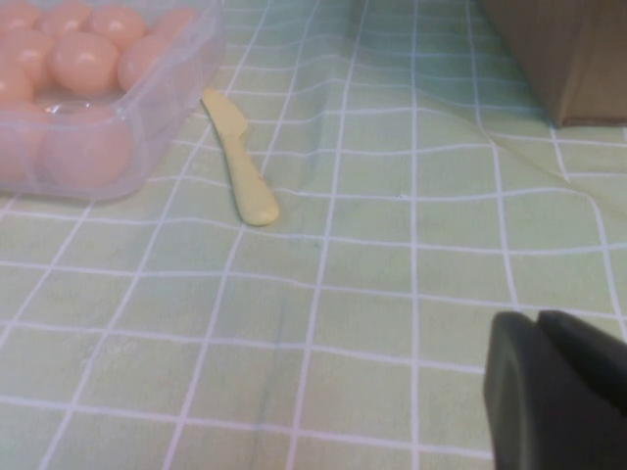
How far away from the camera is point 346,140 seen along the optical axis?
386 millimetres

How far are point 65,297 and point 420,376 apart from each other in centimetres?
17.8

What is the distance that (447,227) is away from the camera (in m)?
0.32

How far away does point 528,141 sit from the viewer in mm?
386

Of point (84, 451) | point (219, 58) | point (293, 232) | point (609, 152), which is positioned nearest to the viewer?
point (84, 451)

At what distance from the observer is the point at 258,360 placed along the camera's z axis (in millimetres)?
264

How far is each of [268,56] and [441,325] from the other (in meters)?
0.30

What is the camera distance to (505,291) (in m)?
0.29

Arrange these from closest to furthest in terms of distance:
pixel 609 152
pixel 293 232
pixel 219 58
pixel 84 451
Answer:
1. pixel 84 451
2. pixel 293 232
3. pixel 609 152
4. pixel 219 58

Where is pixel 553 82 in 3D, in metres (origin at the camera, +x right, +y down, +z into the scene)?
(0.164, -0.106, 0.395)

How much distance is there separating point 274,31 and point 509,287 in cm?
33.8

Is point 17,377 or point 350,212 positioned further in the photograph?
point 350,212

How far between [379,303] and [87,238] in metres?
0.17

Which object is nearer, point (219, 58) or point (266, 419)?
point (266, 419)

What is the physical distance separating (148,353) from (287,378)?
66mm

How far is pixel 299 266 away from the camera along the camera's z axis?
306 millimetres

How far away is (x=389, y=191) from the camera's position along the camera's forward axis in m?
0.35

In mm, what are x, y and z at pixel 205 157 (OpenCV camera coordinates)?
(-64, -55, 381)

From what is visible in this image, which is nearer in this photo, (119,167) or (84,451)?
(84,451)

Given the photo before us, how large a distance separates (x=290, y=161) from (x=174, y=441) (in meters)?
0.20

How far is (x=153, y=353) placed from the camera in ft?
0.89

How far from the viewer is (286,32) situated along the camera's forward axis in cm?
52.0

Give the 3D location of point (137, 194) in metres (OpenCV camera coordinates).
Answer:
(-0.101, -0.029, 0.357)
